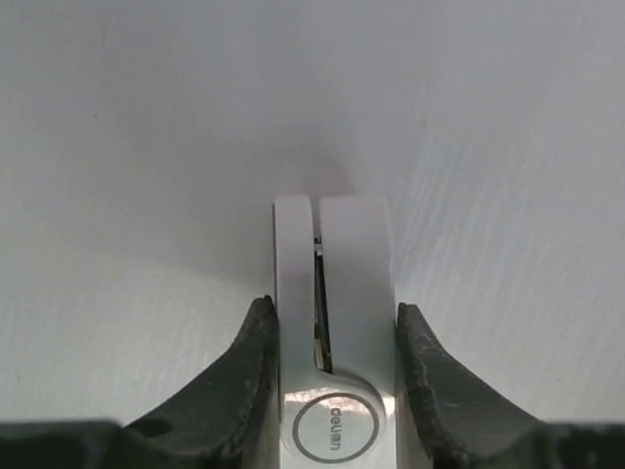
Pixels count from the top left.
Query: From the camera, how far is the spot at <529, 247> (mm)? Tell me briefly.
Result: 156 millimetres, roughly.
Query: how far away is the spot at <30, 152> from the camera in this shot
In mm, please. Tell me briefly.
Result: Estimated at 147 millimetres.
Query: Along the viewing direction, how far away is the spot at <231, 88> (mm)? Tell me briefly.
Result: Close to 143 millimetres.
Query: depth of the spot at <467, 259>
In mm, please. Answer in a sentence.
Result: It's roughly 157 millimetres from the lens.
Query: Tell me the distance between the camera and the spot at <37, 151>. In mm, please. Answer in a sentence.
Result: It's roughly 147 millimetres from the lens.
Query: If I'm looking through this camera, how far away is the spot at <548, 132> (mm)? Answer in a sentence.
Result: The camera is 147 millimetres from the spot at <548, 132>.
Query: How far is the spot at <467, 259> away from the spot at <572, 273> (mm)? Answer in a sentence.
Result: My estimate is 31 millimetres.
